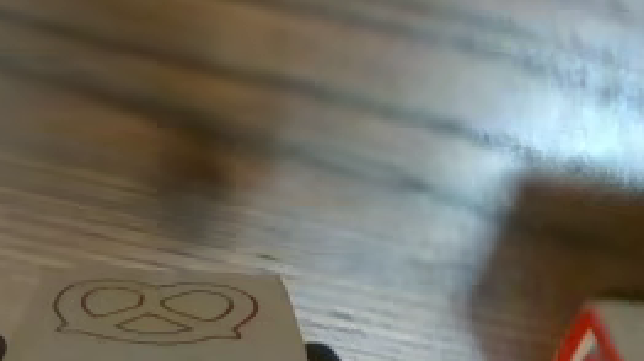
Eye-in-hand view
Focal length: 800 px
Does point (396,187) lie beyond 5 cm of the camera? Return a boolean.
true
I need to know which is nearer the camera, point (487,286) or point (517,8).
point (517,8)
Please give distance of point (165,148) from point (396,187). Use cm.
3
Depth estimate for point (308,192), please. Use cm.
11
